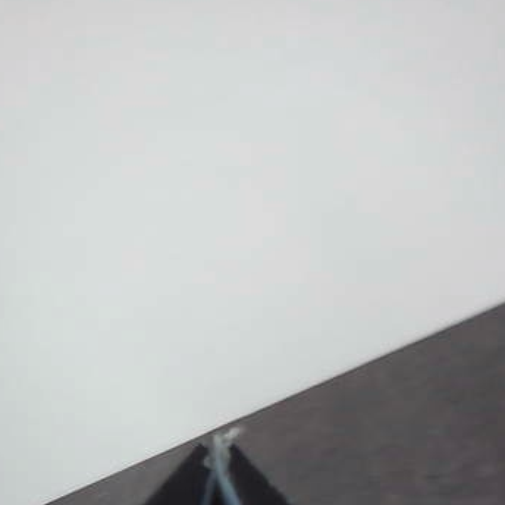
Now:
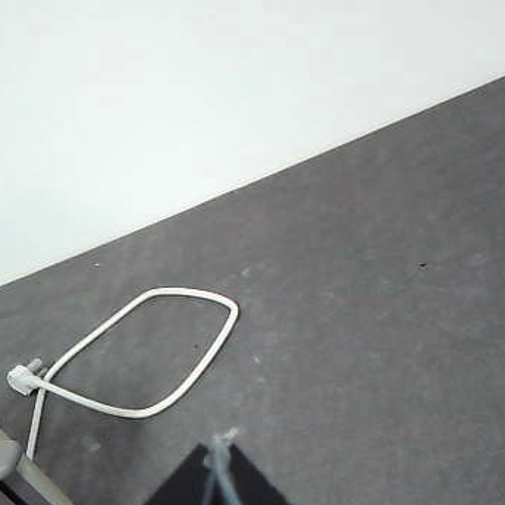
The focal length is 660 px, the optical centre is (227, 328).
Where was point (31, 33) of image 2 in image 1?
[51, 277]
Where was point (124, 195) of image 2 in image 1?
[129, 425]
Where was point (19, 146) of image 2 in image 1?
[31, 378]
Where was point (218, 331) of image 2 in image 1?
out of view
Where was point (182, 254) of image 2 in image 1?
hidden
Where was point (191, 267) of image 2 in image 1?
hidden
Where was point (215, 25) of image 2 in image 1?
[217, 268]
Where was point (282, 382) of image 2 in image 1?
out of view
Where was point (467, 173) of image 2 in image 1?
[467, 390]
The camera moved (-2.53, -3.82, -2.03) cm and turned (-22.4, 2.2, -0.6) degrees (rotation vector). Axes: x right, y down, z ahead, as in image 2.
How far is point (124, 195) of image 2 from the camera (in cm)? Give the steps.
In image 1: (129, 425)
Lens distortion: small
Without the rotation = (129, 425) rotated by (22.4, -2.2, 0.6) degrees = (101, 161)
Shift in y = 161 − 195 = -34 px
Pixels from centre = 161 − 328 = -167 px
Depth = (focal length × move down − pixels from centre × move ahead) / shift = (660 × (-3.82) − (-167) × (-2.03)) / (-34) = (-2521.2 − 339.01) / (-34) = -2860.21 / (-34) = 84.1 cm
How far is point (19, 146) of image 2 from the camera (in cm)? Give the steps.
In image 1: (31, 378)
Lens distortion: small
Without the rotation = (31, 378) rotated by (22.4, -2.2, 0.6) degrees = (-7, 109)
Shift in y = 109 − 146 = -37 px
Pixels from centre = 109 − 328 = -219 px
Depth = (focal length × move down − pixels from centre × move ahead) / shift = (660 × (-3.82) − (-219) × (-2.03)) / (-37) = (-2521.2 − 444.57) / (-37) = -2965.77 / (-37) = 80.2 cm
